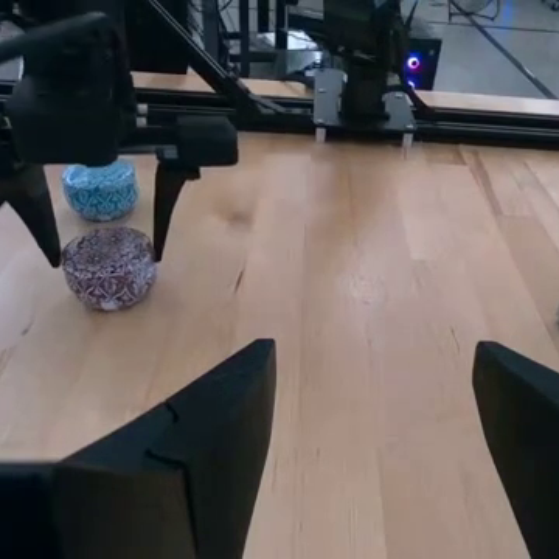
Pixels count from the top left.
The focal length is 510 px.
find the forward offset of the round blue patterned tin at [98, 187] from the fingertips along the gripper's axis Around 33.5 centimeters forward.
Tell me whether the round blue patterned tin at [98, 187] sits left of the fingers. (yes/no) yes
